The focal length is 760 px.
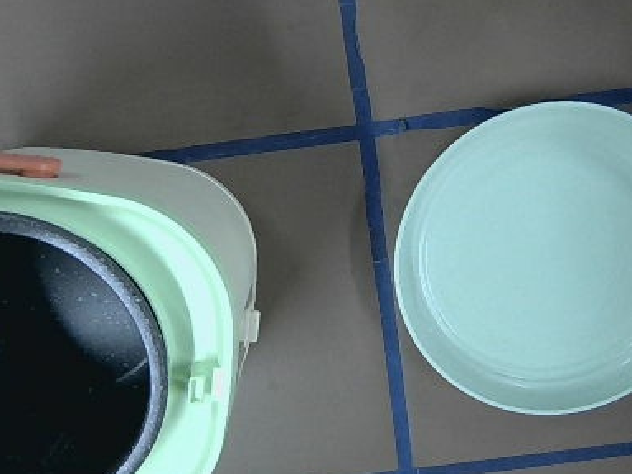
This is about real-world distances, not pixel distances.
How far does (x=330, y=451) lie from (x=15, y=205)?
295 millimetres

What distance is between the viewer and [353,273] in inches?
19.83

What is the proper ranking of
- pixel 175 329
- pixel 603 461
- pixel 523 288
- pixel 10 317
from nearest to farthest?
pixel 175 329 < pixel 10 317 < pixel 523 288 < pixel 603 461

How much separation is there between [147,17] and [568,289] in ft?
1.041

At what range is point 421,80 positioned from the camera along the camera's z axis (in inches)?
18.57

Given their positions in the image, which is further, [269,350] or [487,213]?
[269,350]

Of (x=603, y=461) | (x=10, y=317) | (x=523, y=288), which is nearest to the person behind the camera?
(x=10, y=317)

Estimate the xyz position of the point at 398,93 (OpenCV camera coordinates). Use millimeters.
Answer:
(52, -90, 474)

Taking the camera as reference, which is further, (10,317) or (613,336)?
(613,336)

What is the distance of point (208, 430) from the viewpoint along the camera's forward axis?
0.350 metres

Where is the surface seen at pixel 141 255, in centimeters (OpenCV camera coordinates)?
(-7.4, 0.8, 32.8)

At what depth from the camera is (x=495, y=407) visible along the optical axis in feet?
1.710

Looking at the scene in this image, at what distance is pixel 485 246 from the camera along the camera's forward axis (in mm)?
485

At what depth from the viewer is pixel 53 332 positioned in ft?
1.508

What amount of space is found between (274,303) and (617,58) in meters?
0.270

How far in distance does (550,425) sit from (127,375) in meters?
0.284

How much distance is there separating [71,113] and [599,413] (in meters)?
0.403

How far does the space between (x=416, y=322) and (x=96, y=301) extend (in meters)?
0.195

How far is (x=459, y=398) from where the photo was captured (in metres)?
0.521

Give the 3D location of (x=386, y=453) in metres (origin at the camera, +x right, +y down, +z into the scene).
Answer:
(0.050, 0.150, 0.533)

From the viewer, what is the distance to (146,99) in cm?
48.3

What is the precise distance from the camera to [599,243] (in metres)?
0.482
